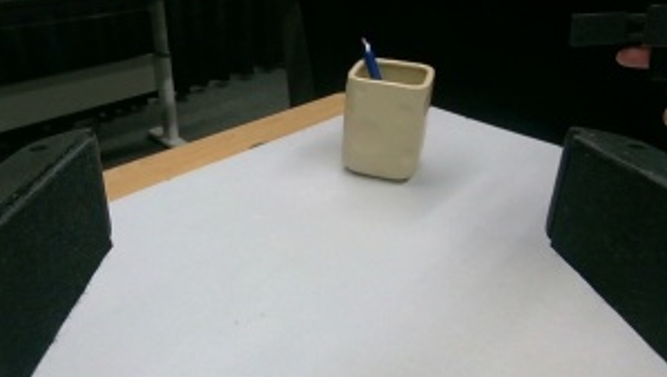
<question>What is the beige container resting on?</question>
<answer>A white surface on the table</answer>
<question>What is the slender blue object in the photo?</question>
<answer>A pen</answer>
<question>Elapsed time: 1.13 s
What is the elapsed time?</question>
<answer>1.13 s</answer>
<question>In this picture, how far from the camera is the cup seen at x=389, y=117? Use inches. Format: JSON</question>
<answer>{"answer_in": 18.9}</answer>
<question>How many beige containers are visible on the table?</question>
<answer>One</answer>
